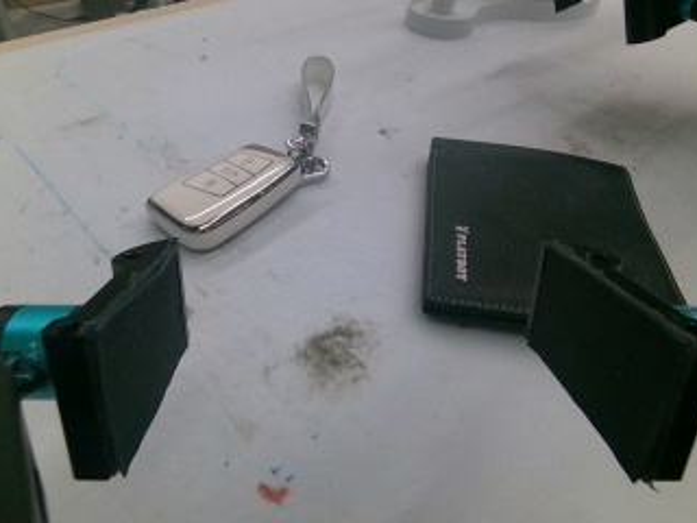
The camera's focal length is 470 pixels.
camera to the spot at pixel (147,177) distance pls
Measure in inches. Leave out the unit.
9.4

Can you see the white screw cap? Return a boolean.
false

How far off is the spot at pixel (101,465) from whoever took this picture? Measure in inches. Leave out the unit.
2.7

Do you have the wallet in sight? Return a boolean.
true

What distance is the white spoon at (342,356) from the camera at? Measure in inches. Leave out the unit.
not in frame

